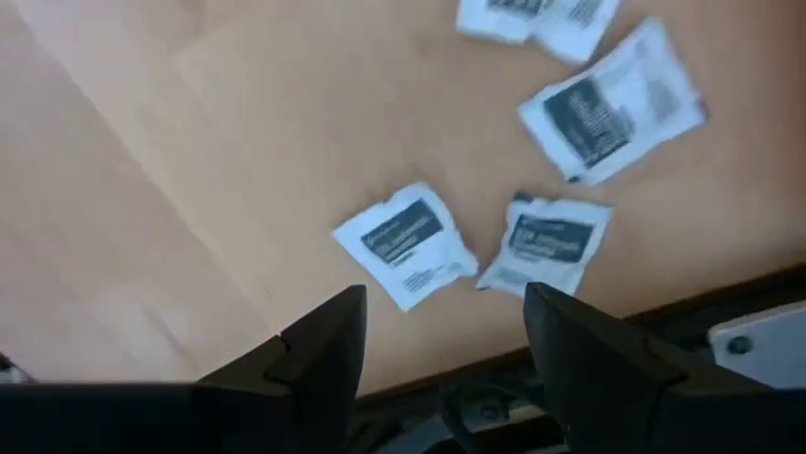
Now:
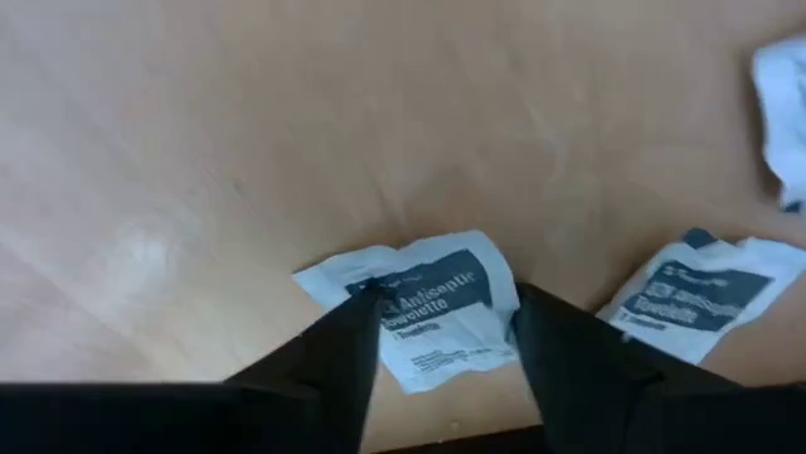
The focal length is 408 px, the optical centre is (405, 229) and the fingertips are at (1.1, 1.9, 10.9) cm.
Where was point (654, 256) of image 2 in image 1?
[508, 211]
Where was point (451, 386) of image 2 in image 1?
[430, 300]
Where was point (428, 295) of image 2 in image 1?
[406, 234]
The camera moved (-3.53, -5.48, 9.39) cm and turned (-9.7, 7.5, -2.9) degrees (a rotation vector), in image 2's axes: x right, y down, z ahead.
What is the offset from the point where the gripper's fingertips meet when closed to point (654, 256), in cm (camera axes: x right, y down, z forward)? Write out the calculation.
In image 1: (508, 211)
Lens distortion: small
Corrected for the turn = (508, 211) rotated by (9.7, -7.5, 2.9) degrees = (457, 146)
Disparity in x = 457 − 654 = -197 px
Pixels from centre = 457 − 405 = 52 px
Depth = (focal length × move right − pixels from centre × move ahead) / disparity = (408 × (-3.53) − 52 × 9.39) / (-197) = (-1440.24 − 488.28) / (-197) = -1928.52 / (-197) = 9.8 cm
Right of the camera = (x − centre x) × depth / focal length = (654 − 405) × 9.8 / 408 = 6.0 cm
Down from the camera = (y − centre y) × depth / focal length = (256 − 229) × 9.8 / 408 = 0.6 cm
Offset = (right, down, depth) − fingertips = (6.0, 0.6, 9.8) − (1.1, 1.9, 10.9) = (4.9, -1.3, -1.1) cm
Between the fingers? maybe
